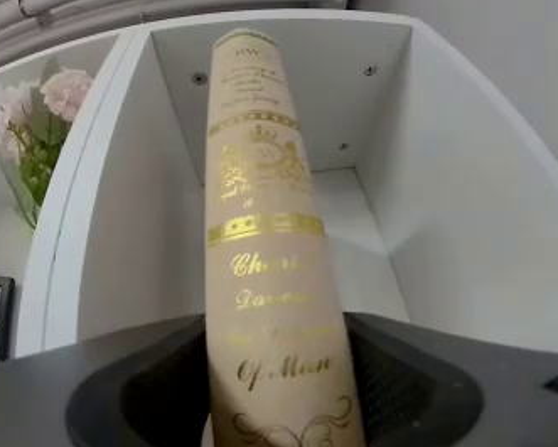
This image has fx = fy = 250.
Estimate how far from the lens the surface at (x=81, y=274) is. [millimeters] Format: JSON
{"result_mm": 87}

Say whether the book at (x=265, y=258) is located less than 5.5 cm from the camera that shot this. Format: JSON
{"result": false}

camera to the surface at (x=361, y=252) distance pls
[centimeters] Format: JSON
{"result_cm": 34.4}

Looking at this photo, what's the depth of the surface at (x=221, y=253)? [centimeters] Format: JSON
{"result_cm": 8.8}

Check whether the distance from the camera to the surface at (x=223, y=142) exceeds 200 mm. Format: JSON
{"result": false}

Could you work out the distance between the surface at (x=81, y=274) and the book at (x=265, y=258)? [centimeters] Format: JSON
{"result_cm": 7.4}

